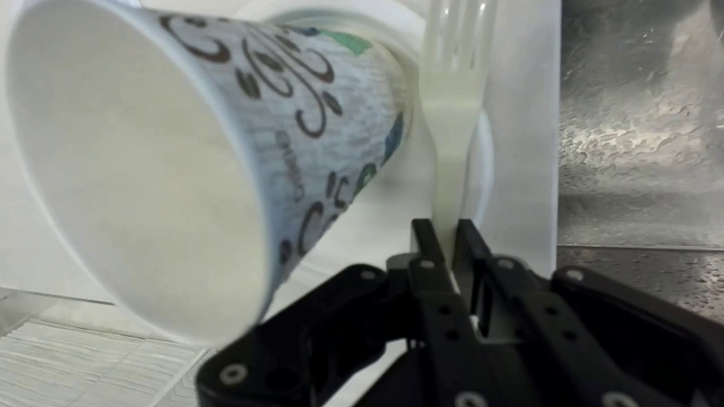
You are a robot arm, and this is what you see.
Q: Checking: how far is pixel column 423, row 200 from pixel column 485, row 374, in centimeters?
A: 12.6 cm or so.
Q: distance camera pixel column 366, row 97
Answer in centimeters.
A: I'd say 13.1 cm.
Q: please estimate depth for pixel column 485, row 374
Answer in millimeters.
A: Its depth is about 75 mm.
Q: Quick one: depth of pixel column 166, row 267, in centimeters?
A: Maybe 12.1 cm.
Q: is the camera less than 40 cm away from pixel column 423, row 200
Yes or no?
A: Yes.
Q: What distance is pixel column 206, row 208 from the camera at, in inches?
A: Close to 4.7 in.
